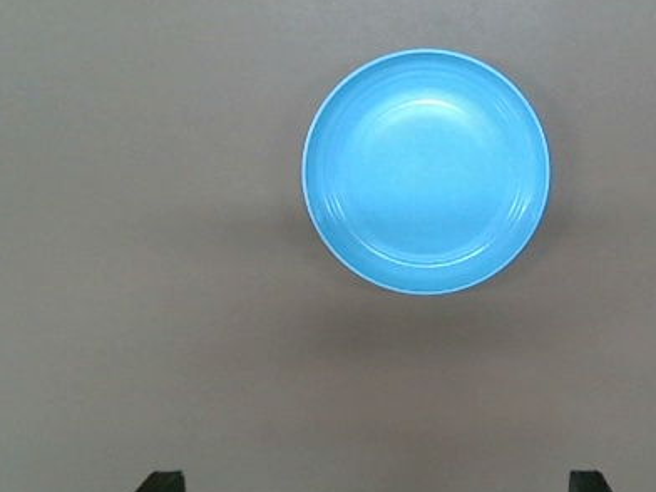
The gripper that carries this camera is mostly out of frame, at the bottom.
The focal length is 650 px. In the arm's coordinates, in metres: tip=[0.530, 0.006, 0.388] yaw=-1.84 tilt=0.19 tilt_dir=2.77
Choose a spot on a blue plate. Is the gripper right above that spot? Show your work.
Blue plate: pixel (427, 193)
Going straight down, the gripper lands at: (416, 188)
Error right in the image ≈ 0.009 m
Error up in the image ≈ -0.004 m
Image right, in the arm's axes = (cos(yaw), sin(yaw)) = (cos(-1.84), sin(-1.84)) = (-0.266, -0.964)
Image up, in the arm's axes = (-sin(yaw), cos(yaw)) = (0.964, -0.266)
Move = error right × image right + error up × image up = 0.009 × (-0.266, -0.964) + (-0.004) × (0.964, -0.266) = (-0.006, -0.008) m
Target = tip + move = (0.530, 0.006) + (-0.006, -0.008) = (0.524, -0.002) m
Distance to move = √((-0.006)² + (-0.008)²) = 0.010 m
Lined up (within 0.02 m)? 0.010 < 0.02, so yes
